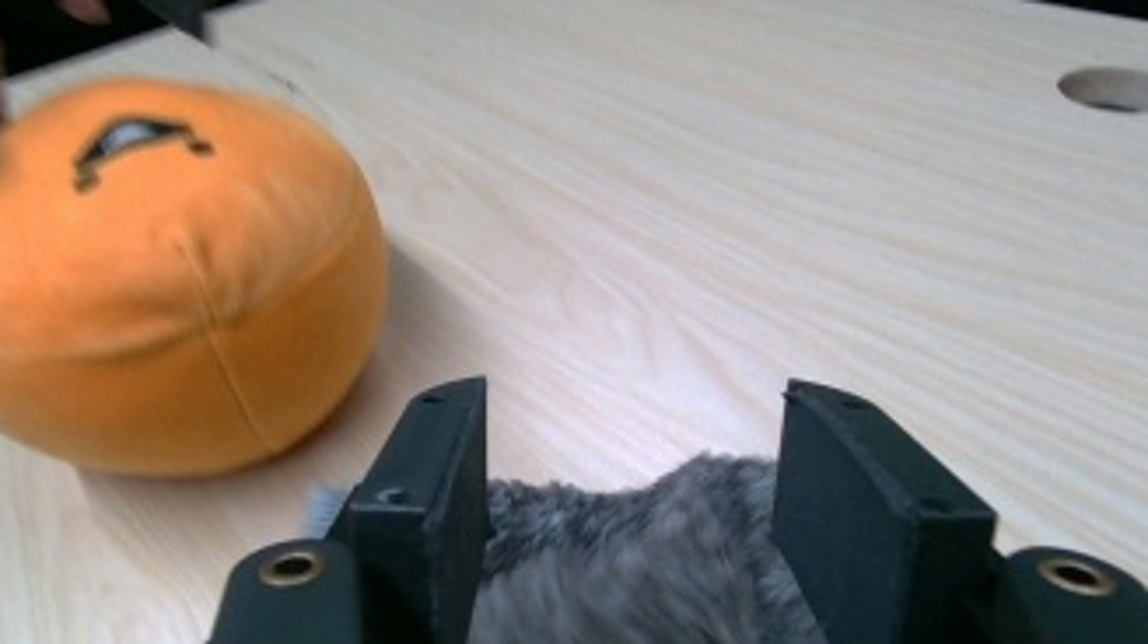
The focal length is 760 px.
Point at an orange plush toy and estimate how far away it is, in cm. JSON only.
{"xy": [148, 292], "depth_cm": 17.2}
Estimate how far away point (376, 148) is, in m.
0.388
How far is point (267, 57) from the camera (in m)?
0.503
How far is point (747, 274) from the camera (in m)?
0.278
